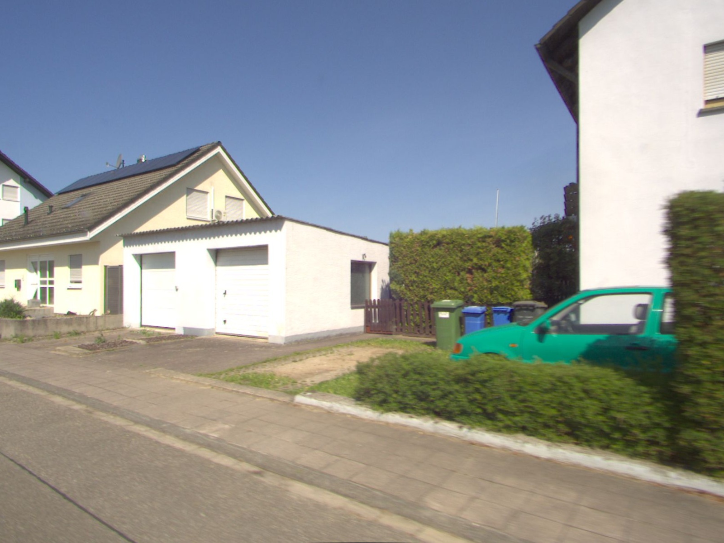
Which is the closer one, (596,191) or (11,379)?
(11,379)

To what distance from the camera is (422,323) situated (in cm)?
1194

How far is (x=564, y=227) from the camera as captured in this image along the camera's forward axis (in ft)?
43.4

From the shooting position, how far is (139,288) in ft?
46.8

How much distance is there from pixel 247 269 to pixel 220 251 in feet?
3.95

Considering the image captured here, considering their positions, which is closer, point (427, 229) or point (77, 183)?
point (427, 229)

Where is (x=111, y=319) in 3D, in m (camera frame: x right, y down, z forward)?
(-7.94, 1.46, 14.04)

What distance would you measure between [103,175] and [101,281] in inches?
420

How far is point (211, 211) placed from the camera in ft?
66.4

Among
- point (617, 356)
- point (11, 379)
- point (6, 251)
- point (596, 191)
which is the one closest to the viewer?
point (617, 356)

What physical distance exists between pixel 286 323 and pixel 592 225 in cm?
693

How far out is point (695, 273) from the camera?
312 cm

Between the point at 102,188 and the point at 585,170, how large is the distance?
70.3 feet

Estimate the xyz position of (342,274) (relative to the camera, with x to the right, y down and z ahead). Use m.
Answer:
(-0.54, 0.10, 12.16)

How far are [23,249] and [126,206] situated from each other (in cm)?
772

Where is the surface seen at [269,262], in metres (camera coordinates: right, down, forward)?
(-2.29, -0.20, 10.98)

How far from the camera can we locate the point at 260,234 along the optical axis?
10.8 m

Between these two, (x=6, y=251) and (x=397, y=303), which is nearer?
(x=397, y=303)

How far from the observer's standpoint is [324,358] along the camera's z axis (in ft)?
28.8

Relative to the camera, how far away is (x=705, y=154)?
26.8ft

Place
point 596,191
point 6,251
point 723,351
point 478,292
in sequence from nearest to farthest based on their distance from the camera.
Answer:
point 723,351 → point 596,191 → point 478,292 → point 6,251

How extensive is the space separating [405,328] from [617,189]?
599 centimetres

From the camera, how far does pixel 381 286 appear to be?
13852mm
